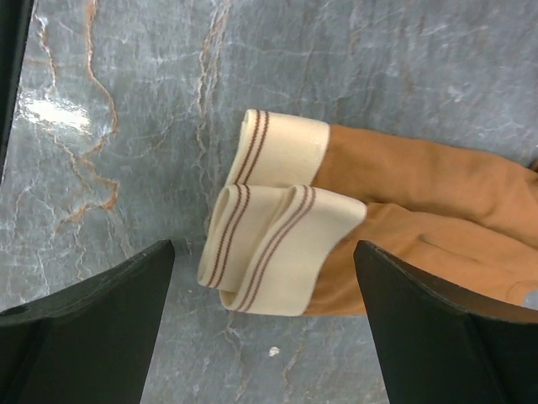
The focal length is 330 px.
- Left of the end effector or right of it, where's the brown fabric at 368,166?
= right
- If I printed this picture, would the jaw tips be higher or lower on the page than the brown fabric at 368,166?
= lower
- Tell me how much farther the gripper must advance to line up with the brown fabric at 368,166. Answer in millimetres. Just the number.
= 25
